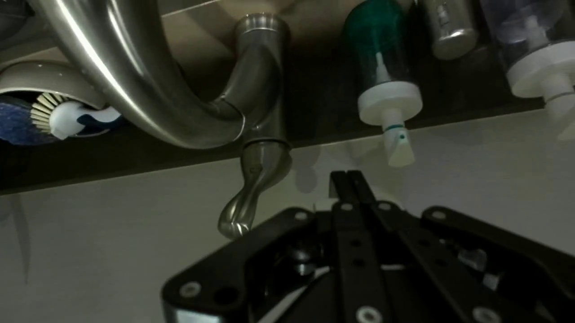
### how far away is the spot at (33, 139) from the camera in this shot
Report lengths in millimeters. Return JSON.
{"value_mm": 441}

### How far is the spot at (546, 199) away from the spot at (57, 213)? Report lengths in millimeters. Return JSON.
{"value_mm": 639}

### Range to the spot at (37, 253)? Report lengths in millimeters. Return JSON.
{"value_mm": 491}

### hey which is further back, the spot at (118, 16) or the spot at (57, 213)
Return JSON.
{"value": "spot at (57, 213)"}

